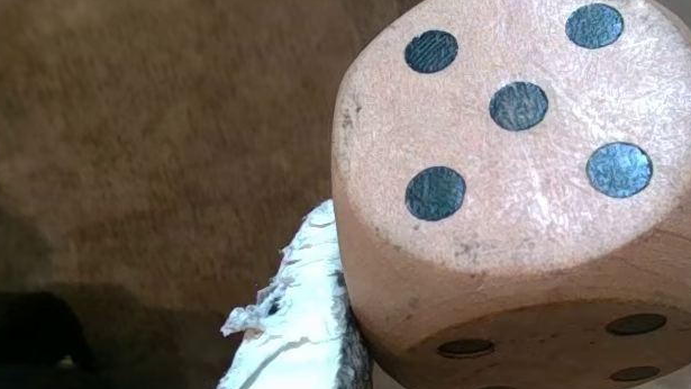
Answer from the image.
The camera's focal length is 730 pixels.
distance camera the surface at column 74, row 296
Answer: Its depth is about 602 mm.
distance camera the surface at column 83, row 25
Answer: Its depth is about 575 mm.
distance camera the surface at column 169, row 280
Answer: Its depth is about 586 mm.
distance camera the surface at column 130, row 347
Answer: Its depth is about 598 mm.
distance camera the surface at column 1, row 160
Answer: Its depth is about 599 mm.
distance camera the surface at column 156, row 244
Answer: Its depth is about 584 mm.
